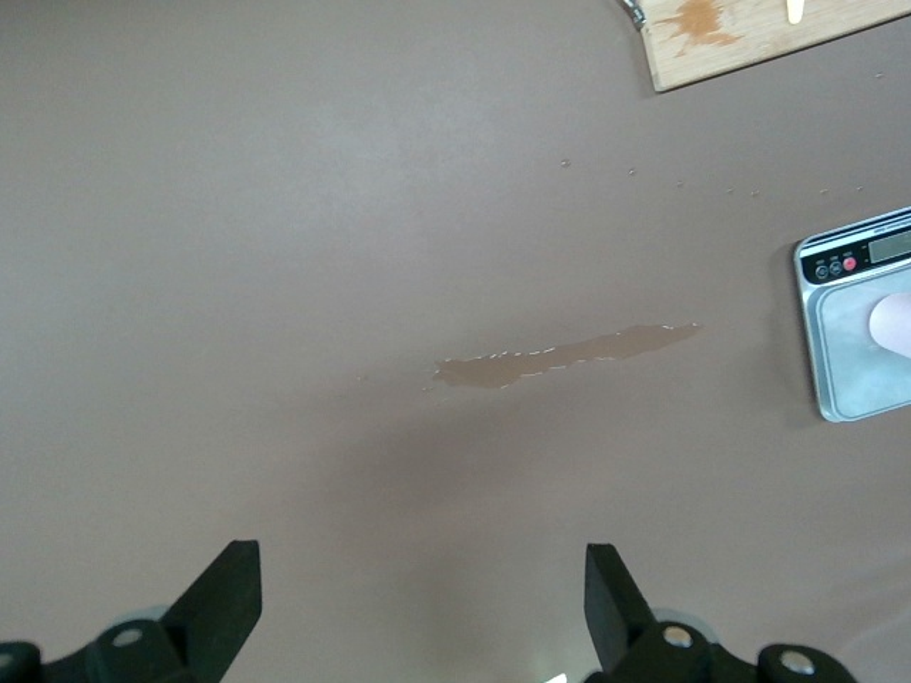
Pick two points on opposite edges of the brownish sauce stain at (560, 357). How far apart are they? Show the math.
Physical size ~ 27.8 cm
Endpoints: (436, 380), (697, 333)
Apparent size = sqrt((697 - 436)**2 + (380 - 333)**2) = 265 px
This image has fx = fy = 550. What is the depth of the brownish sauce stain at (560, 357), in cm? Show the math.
Depth = focal length * physical size / apparent size = 550 * 27.8 / 265 = 57.7 cm
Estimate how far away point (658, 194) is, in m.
0.55
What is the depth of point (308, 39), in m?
0.50
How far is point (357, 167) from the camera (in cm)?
52.8
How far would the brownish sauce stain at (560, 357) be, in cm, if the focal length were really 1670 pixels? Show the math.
Depth = focal length * physical size / apparent size = 1670 * 27.8 / 265 = 175.2 cm
